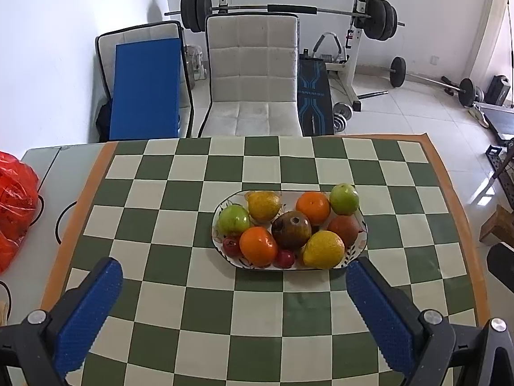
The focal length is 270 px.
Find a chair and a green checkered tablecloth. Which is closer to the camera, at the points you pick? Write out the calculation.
Chair: pixel (252, 76), depth: about 115.9 cm
Green checkered tablecloth: pixel (186, 322), depth: about 38.7 cm
Depths: 38.7 < 115.9
Closer: green checkered tablecloth
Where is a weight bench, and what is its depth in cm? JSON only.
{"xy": [314, 83], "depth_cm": 175.0}
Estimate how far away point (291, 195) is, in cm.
50.4
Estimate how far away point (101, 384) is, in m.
0.310
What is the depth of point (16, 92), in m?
0.614
